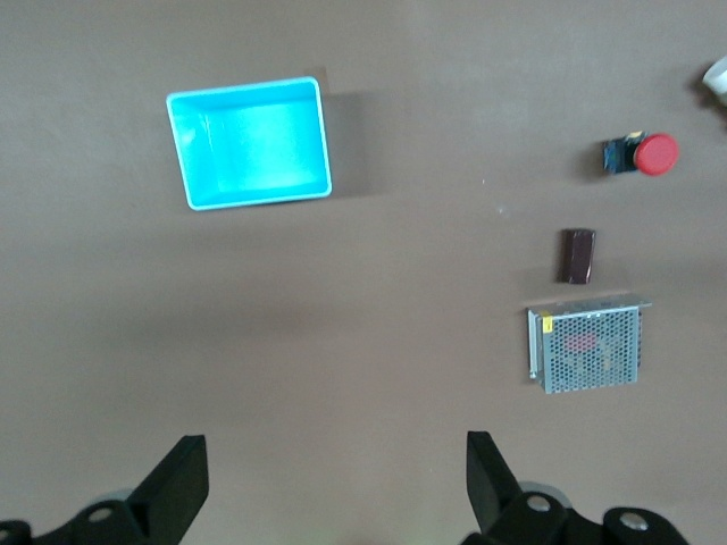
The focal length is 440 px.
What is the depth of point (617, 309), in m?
0.495
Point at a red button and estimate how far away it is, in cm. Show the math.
Pixel: (657, 153)
Edge pixels: (641, 170), (673, 138)
Size in the image = sqrt((673 - 641)^2 + (170 - 138)^2) = 45 px
True size ≈ 4.0 cm
Distance from the camera = focal length * true size / size in the image = 440 * 4.0 / 45 = 39.1 cm
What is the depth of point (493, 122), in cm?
47.3
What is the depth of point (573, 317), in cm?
49.6
